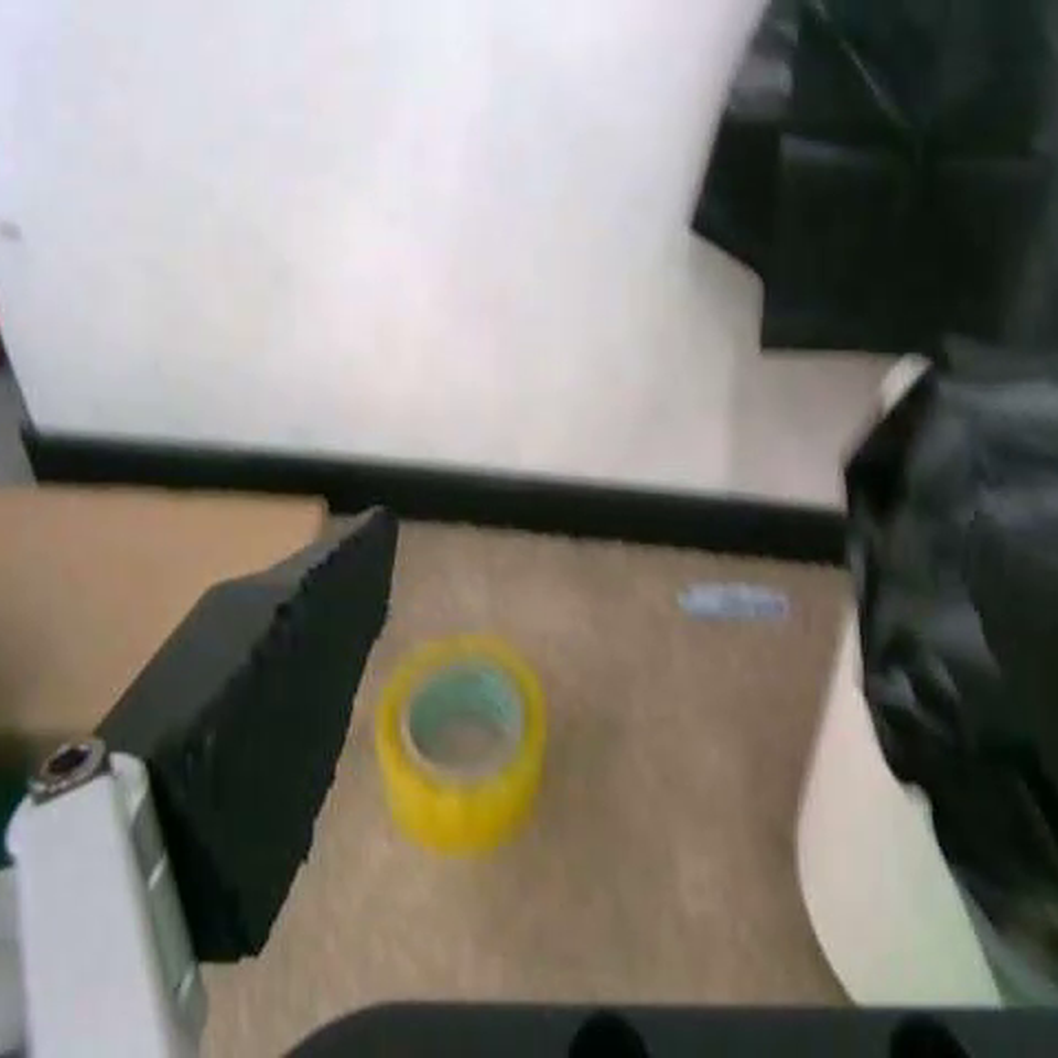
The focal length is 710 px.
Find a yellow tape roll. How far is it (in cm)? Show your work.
Pixel: (457, 799)
Edges: (378, 745), (543, 745)
Size in pixels = 543 - 378 = 165 px
Physical size ~ 11.4 cm
Distance = focal length * physical size / size in pixels = 710 * 11.4 / 165 = 49.1 cm
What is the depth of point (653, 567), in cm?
68.2
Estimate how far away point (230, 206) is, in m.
0.543
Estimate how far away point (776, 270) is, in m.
0.507
